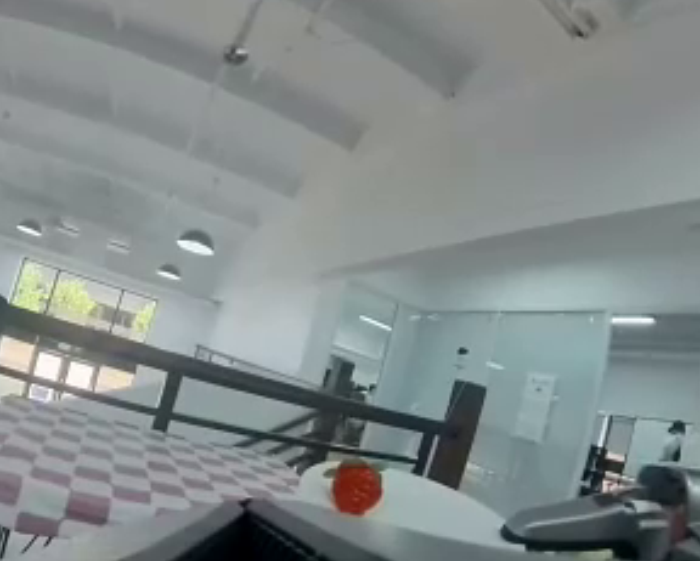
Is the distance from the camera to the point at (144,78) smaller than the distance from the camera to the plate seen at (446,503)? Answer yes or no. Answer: no
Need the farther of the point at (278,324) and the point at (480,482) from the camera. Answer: the point at (278,324)
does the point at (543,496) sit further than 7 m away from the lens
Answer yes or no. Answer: no
